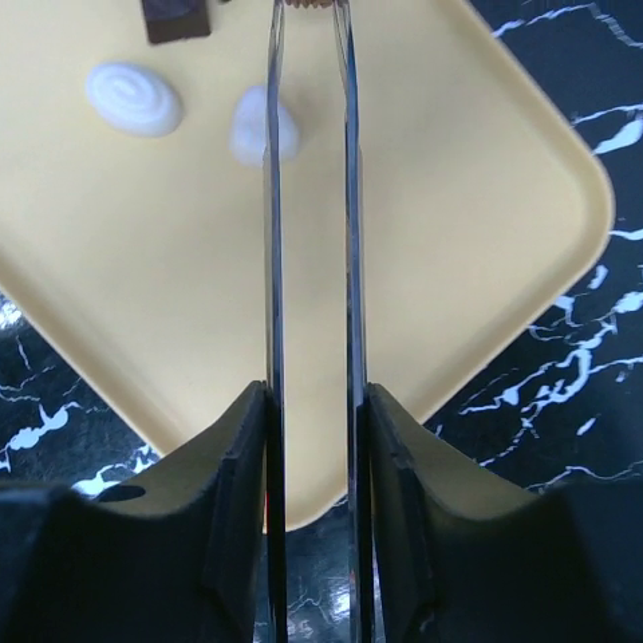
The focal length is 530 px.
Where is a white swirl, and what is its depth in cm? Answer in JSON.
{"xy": [134, 98], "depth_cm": 21.0}
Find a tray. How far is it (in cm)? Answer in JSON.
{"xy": [478, 174], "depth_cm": 23.0}
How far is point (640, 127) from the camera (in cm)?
23.6
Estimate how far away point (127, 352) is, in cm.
22.6
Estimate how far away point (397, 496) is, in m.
0.082
